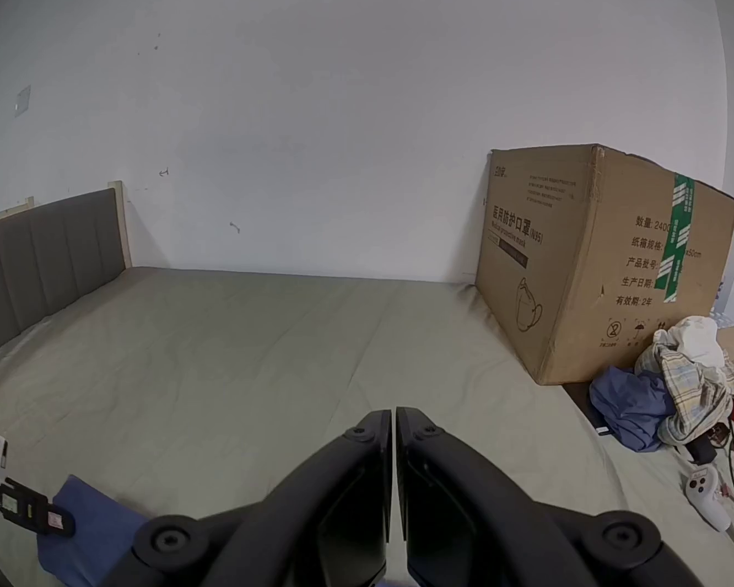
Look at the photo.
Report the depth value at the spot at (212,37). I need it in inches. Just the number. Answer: 32.8
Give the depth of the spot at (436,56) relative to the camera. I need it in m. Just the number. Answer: 0.841
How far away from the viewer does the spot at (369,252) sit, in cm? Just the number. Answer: 113.8
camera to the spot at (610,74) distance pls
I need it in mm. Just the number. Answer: 764
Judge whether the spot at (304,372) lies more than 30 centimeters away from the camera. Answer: Yes.
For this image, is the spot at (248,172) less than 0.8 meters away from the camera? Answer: No.
